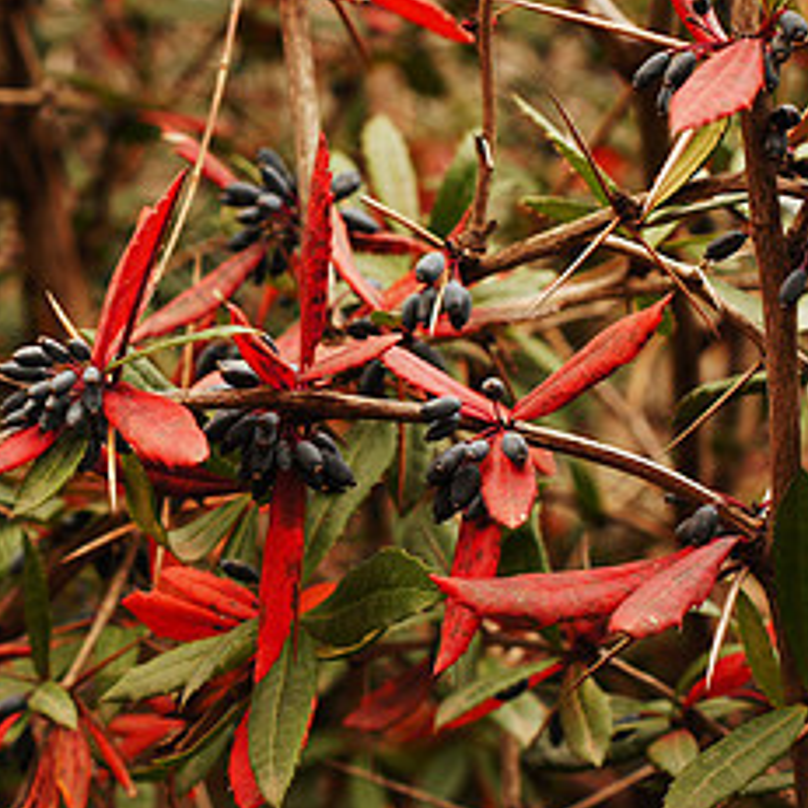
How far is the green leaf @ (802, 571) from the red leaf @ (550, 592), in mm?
44 mm
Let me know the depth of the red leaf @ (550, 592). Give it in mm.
It's 347 mm away.
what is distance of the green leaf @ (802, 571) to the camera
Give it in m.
The green leaf @ (802, 571) sits about 0.351 m away.
